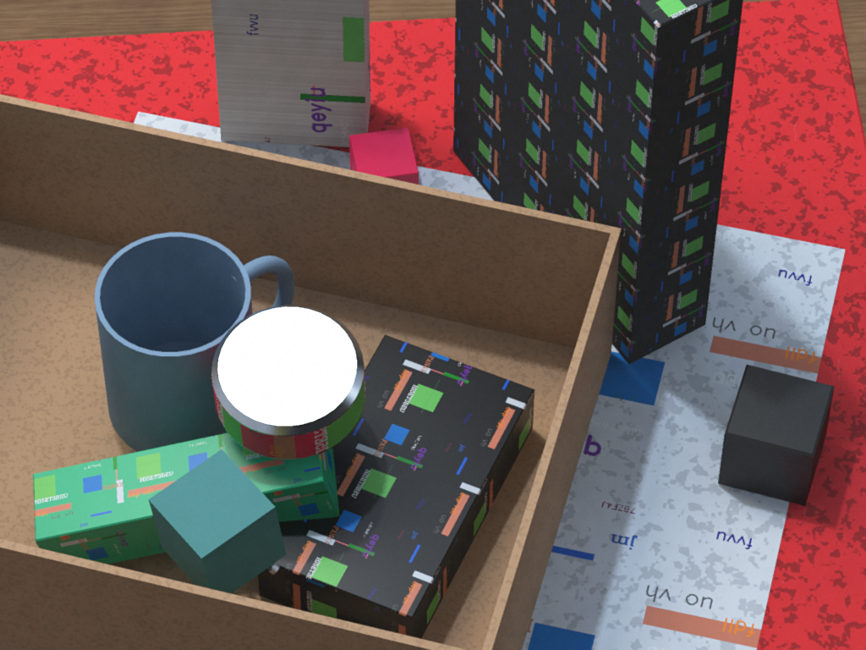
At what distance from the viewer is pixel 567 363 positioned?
79.59 inches

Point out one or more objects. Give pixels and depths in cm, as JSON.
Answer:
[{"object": "block", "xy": [217, 525], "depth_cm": 181.4}]

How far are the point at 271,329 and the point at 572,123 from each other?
0.213 m

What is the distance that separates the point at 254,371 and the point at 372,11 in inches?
50.07

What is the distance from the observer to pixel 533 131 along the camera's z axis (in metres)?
1.995

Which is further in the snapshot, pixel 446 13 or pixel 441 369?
pixel 446 13

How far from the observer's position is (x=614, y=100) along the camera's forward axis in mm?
1873

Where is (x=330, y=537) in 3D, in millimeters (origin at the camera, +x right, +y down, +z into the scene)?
(-58, 120, 1898)

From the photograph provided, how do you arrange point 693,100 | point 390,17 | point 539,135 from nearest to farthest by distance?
point 693,100, point 539,135, point 390,17

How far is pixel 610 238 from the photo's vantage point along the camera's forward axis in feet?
6.332

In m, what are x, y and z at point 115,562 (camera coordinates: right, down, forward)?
(-0.181, 0.135, 1.922)

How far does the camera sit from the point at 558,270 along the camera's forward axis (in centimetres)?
197.3

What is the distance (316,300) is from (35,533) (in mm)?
252

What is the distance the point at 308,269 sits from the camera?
203.8cm

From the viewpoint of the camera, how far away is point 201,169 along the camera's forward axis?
198.9cm

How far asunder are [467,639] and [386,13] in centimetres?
128.8

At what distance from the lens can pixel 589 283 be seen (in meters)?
1.974

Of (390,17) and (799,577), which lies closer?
(799,577)
